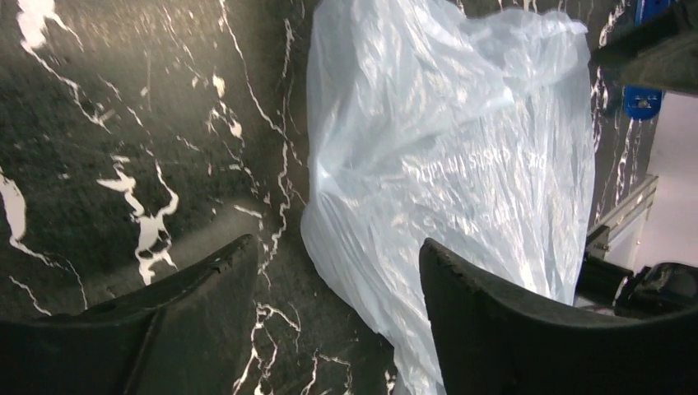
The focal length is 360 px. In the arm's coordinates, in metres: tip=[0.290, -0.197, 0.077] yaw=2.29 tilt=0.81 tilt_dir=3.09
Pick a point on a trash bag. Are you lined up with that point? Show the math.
Trash bag: pixel (449, 111)
Going straight down, the gripper lands at: (268, 201)
Gap right in the image ≈ 0.084 m
Gap up in the image ≈ 0.049 m
Image right, in the arm's axes = (cos(yaw), sin(yaw)) = (cos(2.29), sin(2.29)) = (-0.659, 0.752)
Image up, in the arm's axes = (-sin(yaw), cos(yaw)) = (-0.752, -0.659)
Move = gap right × image right + gap up × image up = 0.084 × (-0.659, 0.752) + 0.049 × (-0.752, -0.659) = (-0.092, 0.031) m
Target = tip + move = (0.290, -0.197) + (-0.092, 0.031) = (0.198, -0.166) m
Distance to move = √((-0.092)² + 0.031²) = 0.097 m
Lined up (within 0.02 m)? 0.097 ≥ 0.02, so no
